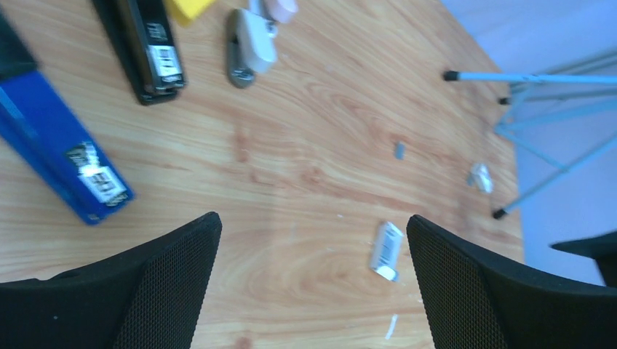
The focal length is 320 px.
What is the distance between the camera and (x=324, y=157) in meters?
0.351

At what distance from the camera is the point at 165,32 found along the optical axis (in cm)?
20.7

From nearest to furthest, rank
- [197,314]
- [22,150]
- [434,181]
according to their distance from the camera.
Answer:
[197,314] → [22,150] → [434,181]

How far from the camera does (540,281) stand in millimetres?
68

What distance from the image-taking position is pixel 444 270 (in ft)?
0.336

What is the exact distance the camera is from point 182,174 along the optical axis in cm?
24.6

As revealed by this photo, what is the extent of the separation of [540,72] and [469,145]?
1.368 ft

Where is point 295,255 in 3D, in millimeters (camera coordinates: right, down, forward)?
(-19, 76, 308)

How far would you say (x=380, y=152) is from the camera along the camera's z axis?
42.4cm

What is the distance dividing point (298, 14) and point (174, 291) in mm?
340

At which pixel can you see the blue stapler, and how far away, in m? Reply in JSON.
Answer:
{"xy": [65, 167], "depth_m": 0.167}

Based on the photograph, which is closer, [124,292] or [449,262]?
[124,292]

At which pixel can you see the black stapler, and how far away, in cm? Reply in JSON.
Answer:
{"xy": [149, 51], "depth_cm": 20.1}

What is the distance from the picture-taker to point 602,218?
0.700 meters

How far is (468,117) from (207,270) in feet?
2.128

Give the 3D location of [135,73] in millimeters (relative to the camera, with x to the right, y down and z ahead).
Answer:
(-127, -74, 222)

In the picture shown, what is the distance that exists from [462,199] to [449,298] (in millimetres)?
527

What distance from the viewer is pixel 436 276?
0.110 meters

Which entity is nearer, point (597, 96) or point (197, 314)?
point (197, 314)
